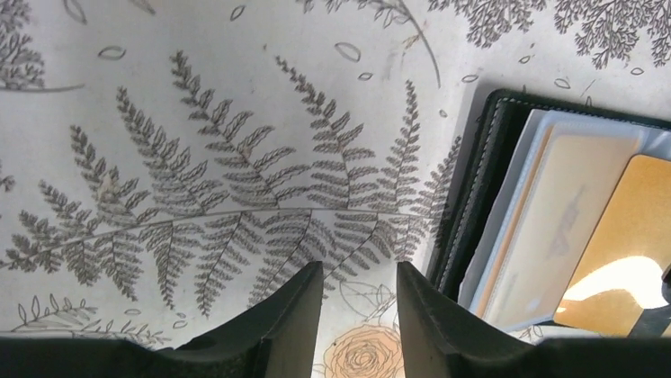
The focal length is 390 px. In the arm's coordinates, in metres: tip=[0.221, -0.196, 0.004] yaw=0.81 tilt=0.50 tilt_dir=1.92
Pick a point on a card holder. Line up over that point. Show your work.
Card holder: pixel (510, 103)
Going straight down, the gripper lands at: (357, 262)
Error right in the image ≈ 0.053 m
Error up in the image ≈ 0.060 m
Image right, in the arm's axes = (cos(yaw), sin(yaw)) = (cos(0.81), sin(0.81)) = (0.689, 0.724)
Image up, in the arm's axes = (-sin(yaw), cos(yaw)) = (-0.724, 0.689)
Move = error right × image right + error up × image up = 0.053 × (0.689, 0.724) + 0.060 × (-0.724, 0.689) = (-0.007, 0.080) m
Target = tip + move = (0.221, -0.196) + (-0.007, 0.080) = (0.214, -0.116) m
Distance to move = √((-0.007)² + 0.080²) = 0.080 m
Lined up to begin with (within 0.02 m)? 0.080 ≥ 0.02, so no
